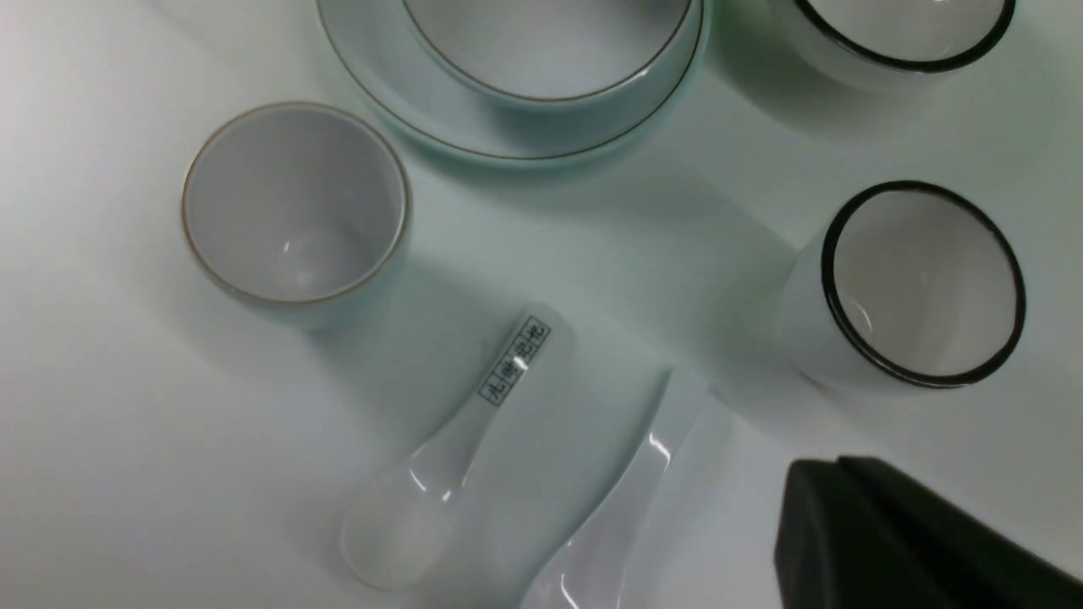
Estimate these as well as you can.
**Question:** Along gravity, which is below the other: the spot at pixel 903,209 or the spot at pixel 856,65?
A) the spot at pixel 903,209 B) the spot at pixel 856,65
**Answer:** B

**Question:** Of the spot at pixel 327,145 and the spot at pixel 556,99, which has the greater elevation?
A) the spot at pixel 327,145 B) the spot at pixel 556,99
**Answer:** A

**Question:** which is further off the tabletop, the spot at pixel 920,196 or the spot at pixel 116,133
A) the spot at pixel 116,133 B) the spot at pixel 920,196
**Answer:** B

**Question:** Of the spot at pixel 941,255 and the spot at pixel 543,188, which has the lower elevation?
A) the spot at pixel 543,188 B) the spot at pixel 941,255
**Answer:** A

